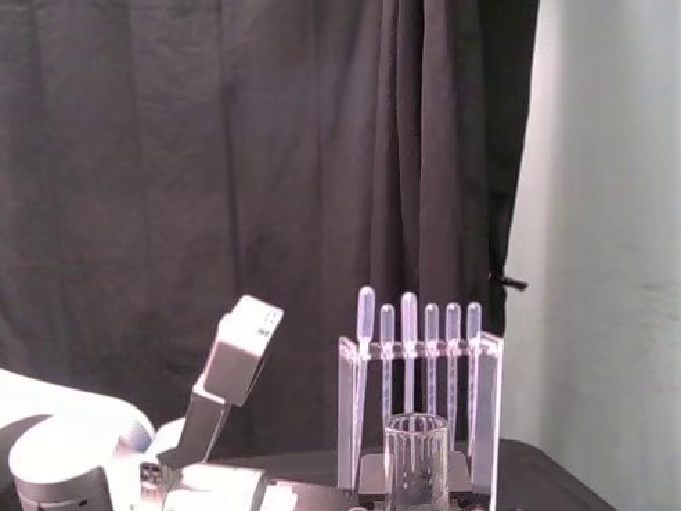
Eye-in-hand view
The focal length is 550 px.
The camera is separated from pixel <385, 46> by 104.7 centimeters.
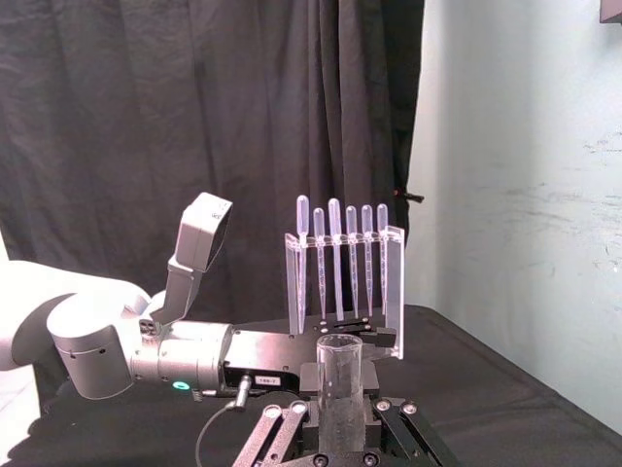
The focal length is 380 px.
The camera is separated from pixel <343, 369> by 14.3 centimeters.
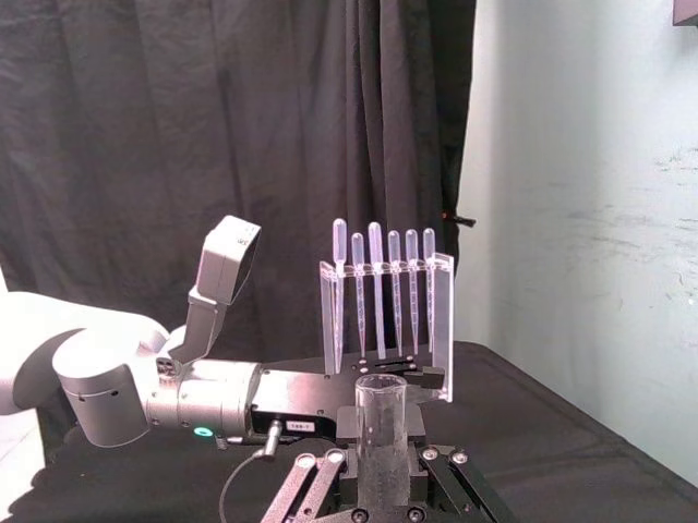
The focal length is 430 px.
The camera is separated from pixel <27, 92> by 109.7 centimeters.
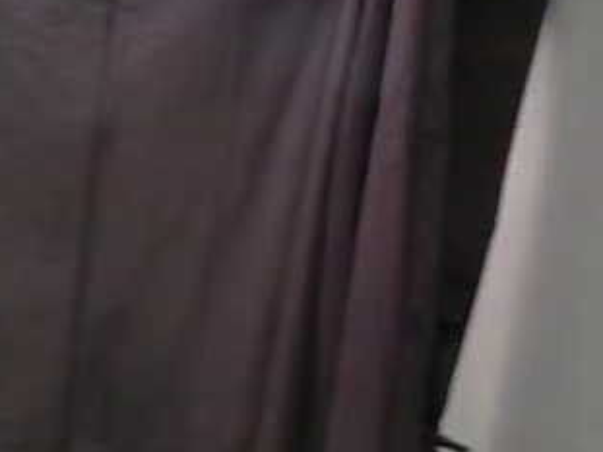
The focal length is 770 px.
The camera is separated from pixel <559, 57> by 130.4 centimeters.
